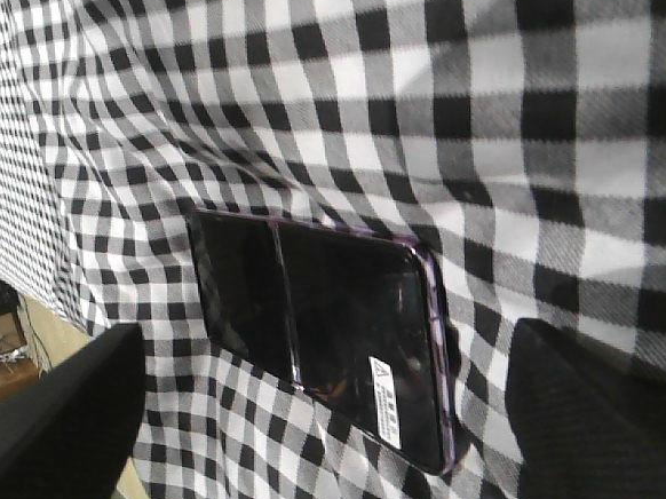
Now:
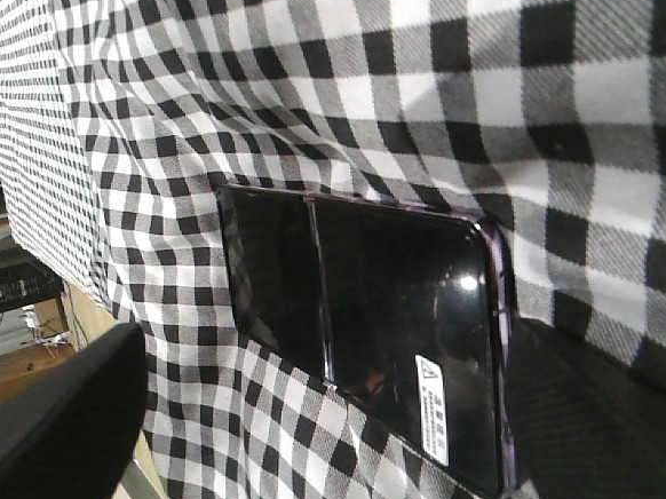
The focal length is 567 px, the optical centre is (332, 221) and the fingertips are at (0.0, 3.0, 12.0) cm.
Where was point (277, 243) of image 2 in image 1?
[243, 260]
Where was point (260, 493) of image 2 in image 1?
[238, 488]
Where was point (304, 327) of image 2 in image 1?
[271, 335]
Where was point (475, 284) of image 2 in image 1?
[414, 296]
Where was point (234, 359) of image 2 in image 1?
[207, 368]
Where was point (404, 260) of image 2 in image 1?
[357, 279]
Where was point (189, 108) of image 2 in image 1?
[158, 141]
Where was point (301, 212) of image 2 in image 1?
[266, 235]
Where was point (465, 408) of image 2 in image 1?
[411, 399]
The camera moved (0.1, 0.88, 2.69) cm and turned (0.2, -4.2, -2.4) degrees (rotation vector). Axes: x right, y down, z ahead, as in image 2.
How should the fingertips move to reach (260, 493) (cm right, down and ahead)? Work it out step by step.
Match in image 1: (238, 488)
Lens distortion: small
Without the rotation = (238, 488) rotated by (-0.2, 4.2, 2.4) degrees = (269, 484)
Parallax in x = 269 − 260 = 9 px, too small to triangulate
Depth by eye ≈ 23.9 cm
Right of the camera = (x − centre x) × depth / focal length = (260 − 332) × 23.9 / 567 = -3.0 cm
Down from the camera = (y − centre y) × depth / focal length = (493 − 221) × 23.9 / 567 = 11.5 cm
Offset = (right, down, depth) − fingertips = (-3.0, 11.5, 23.9) − (0.0, 3.0, 12.0) = (-3.0, 8.5, 11.9) cm
Between the fingers? no
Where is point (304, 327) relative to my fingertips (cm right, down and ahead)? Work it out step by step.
Match in image 1: (271, 335)
Lens distortion: small
Without the rotation = (271, 335) rotated by (-0.2, 4.2, 2.4) degrees = (308, 335)
Parallax in y = 335 − 327 = 8 px, too small to triangulate
Depth by eye ≈ 21.2 cm
Right of the camera = (x − centre x) × depth / focal length = (304 − 332) × 21.2 / 567 = -1.0 cm
Down from the camera = (y − centre y) × depth / focal length = (327 − 221) × 21.2 / 567 = 4.0 cm
Offset = (right, down, depth) − fingertips = (-1.0, 4.0, 21.2) − (0.0, 3.0, 12.0) = (-1.0, 1.0, 9.2) cm
Between the fingers? no
